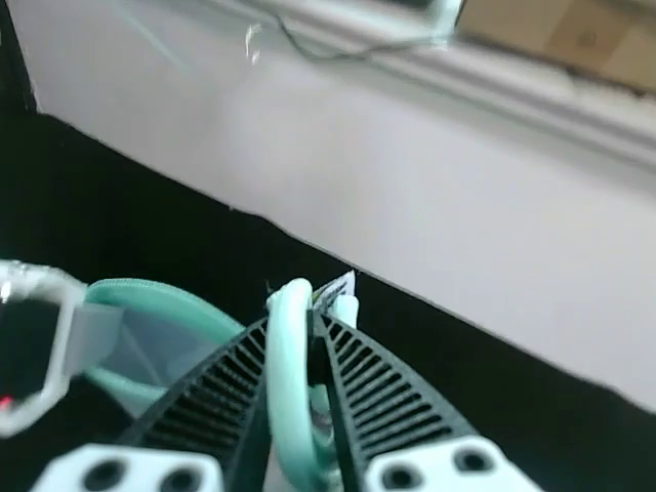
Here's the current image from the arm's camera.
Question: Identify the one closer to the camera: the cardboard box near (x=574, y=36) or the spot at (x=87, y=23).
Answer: the cardboard box near (x=574, y=36)

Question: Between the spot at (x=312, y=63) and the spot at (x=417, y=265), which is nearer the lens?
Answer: the spot at (x=312, y=63)

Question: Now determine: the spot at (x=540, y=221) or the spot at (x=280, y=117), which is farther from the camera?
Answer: the spot at (x=280, y=117)

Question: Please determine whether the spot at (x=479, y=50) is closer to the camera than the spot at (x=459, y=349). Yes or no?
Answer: yes

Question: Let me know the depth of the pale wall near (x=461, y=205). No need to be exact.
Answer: approx. 17 inches

